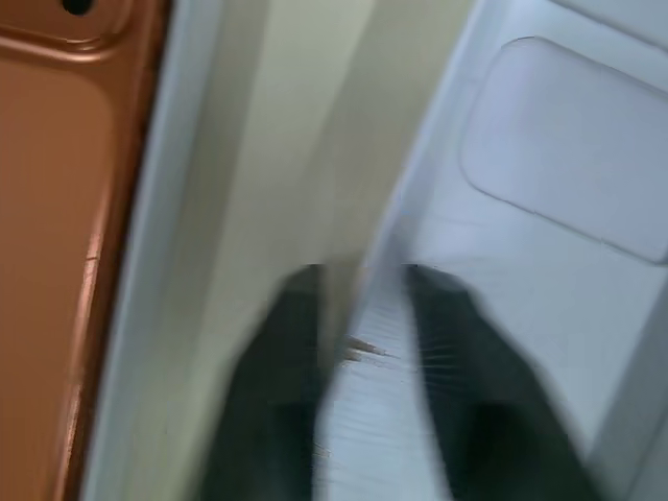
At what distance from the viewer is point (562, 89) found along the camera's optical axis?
0.327 ft

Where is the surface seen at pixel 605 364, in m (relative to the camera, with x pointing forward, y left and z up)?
(0.107, -0.073, -0.030)

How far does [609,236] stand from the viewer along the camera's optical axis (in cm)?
10.3

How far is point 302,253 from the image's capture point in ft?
0.338

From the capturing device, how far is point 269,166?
10.2cm

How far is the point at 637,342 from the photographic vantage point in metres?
0.106

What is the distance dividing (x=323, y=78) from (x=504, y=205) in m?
0.056

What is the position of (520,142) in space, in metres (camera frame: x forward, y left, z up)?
(0.100, -0.047, 0.026)

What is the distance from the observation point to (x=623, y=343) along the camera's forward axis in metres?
0.106

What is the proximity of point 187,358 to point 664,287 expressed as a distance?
0.124m

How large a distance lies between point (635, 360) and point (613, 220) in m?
0.038

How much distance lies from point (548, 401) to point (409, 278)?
3.8cm

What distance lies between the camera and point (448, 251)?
10.1 centimetres

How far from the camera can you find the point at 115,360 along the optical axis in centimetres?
8.9

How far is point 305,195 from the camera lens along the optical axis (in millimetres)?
102

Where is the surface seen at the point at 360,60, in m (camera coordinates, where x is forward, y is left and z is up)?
(0.104, -0.008, 0.049)
